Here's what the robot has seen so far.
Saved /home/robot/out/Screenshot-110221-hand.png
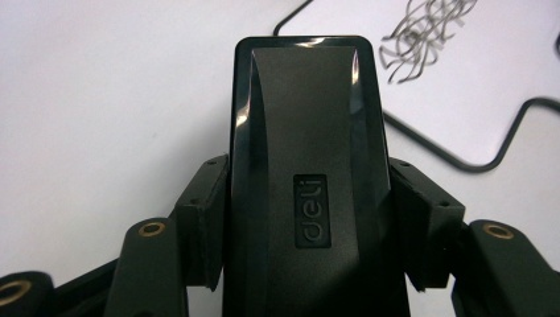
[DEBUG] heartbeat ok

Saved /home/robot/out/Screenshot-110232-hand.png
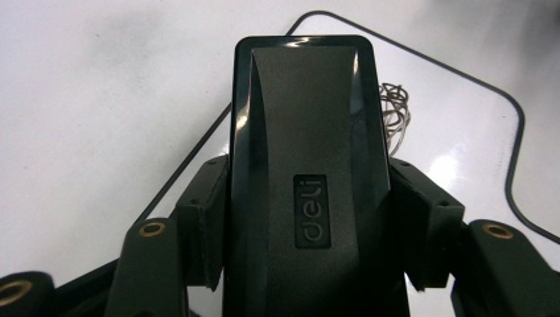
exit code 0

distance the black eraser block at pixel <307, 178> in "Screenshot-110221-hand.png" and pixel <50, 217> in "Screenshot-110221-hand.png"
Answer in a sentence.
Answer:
The distance of the black eraser block at pixel <307, 178> in "Screenshot-110221-hand.png" from pixel <50, 217> in "Screenshot-110221-hand.png" is about 14.1 centimeters.
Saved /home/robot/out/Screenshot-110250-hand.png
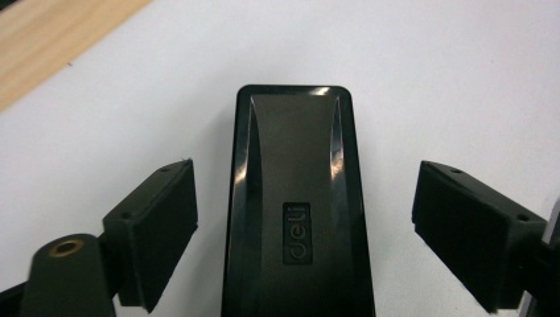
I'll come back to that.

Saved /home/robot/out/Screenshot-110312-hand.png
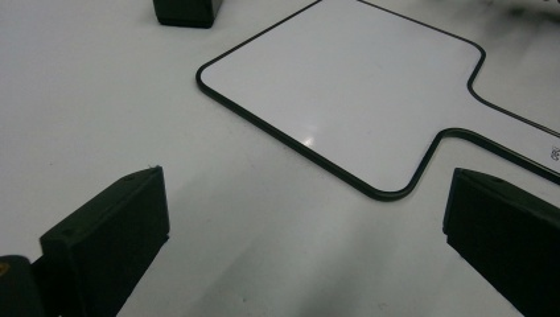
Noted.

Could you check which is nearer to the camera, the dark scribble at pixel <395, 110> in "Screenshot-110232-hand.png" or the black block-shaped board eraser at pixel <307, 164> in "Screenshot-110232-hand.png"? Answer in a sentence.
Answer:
Between the black block-shaped board eraser at pixel <307, 164> in "Screenshot-110232-hand.png" and the dark scribble at pixel <395, 110> in "Screenshot-110232-hand.png", the nearer to the camera turns out to be the black block-shaped board eraser.
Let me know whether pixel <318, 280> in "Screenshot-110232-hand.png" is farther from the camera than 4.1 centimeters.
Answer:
yes
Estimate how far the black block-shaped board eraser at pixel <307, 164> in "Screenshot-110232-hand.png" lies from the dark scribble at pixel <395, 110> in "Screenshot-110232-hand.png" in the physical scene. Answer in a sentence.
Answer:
The 3D distance between the dark scribble at pixel <395, 110> in "Screenshot-110232-hand.png" and the black block-shaped board eraser at pixel <307, 164> in "Screenshot-110232-hand.png" comes to 12.0 centimeters.
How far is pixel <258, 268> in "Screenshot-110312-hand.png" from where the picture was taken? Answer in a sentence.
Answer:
Relative to the camera, pixel <258, 268> in "Screenshot-110312-hand.png" sits at a depth of 12.9 centimeters.
